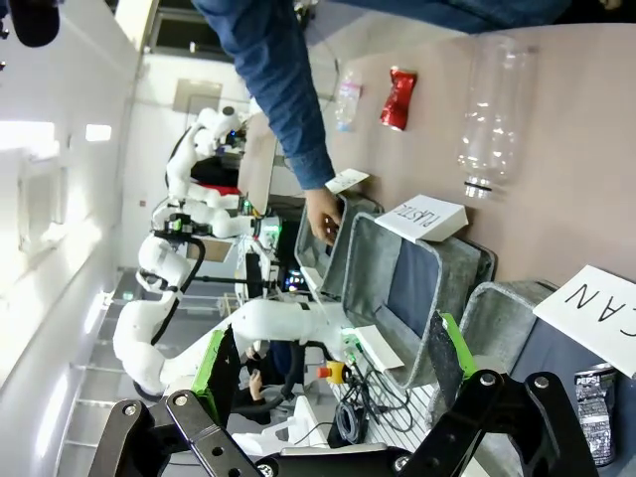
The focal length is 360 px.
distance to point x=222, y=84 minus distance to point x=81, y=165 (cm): 222
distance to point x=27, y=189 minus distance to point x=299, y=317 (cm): 104
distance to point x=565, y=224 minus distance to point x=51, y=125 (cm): -197
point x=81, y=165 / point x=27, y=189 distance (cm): 133
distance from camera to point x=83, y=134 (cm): 318
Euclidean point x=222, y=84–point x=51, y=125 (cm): 361
